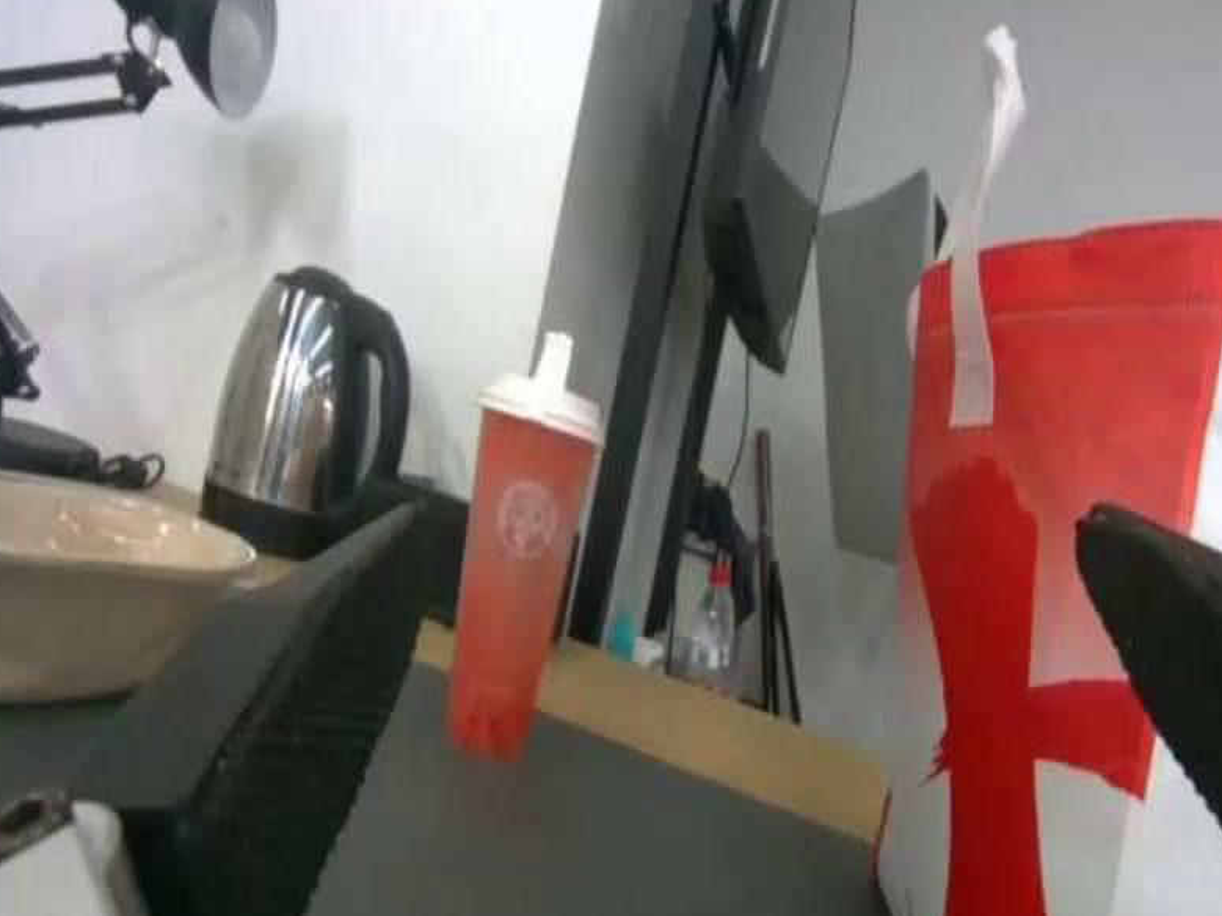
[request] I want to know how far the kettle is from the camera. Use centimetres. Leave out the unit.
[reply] 80.7
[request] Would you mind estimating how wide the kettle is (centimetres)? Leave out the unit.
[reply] 19.5
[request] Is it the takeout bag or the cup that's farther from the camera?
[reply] cup
